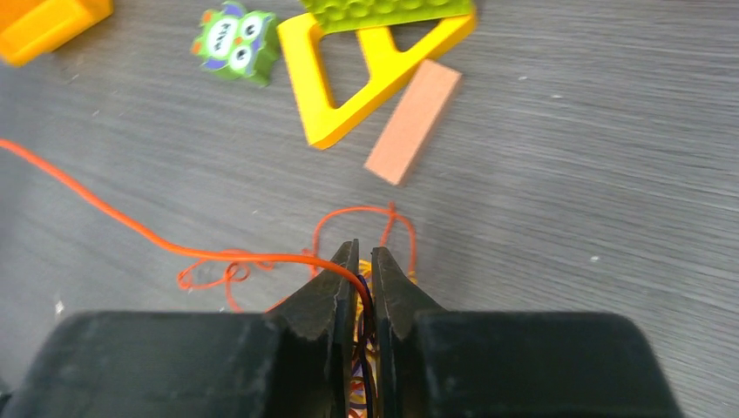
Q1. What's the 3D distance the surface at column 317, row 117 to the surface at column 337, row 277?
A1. about 0.165 m

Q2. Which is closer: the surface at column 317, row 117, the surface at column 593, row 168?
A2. the surface at column 593, row 168

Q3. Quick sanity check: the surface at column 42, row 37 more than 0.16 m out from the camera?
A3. yes

